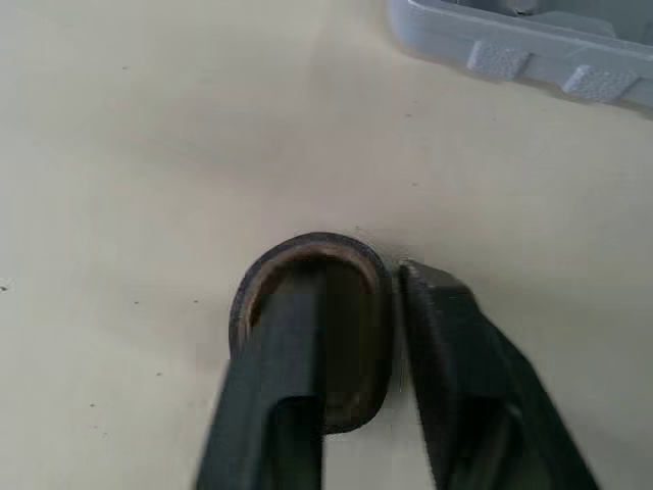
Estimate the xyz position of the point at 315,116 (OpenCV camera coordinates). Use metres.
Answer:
(-0.003, -0.035, 0.112)

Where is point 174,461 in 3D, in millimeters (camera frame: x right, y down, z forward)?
(-36, 51, 94)

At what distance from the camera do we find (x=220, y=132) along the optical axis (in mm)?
113

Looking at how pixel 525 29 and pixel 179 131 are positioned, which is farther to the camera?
pixel 179 131

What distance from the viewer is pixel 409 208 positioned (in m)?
0.103

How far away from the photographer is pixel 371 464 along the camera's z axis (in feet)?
0.265

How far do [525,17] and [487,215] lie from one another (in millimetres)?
53

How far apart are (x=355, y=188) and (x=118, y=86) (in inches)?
3.09

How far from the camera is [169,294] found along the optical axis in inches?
4.05

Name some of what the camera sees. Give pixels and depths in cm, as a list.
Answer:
- tape roll [249, 305]: 9.5 cm

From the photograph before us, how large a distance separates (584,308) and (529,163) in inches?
1.51

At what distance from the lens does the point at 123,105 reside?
11.8 centimetres

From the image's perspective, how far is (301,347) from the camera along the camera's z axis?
6.5 centimetres

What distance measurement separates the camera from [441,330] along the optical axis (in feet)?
0.228

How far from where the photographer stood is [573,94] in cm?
10.6

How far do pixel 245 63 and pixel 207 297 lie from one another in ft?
0.224
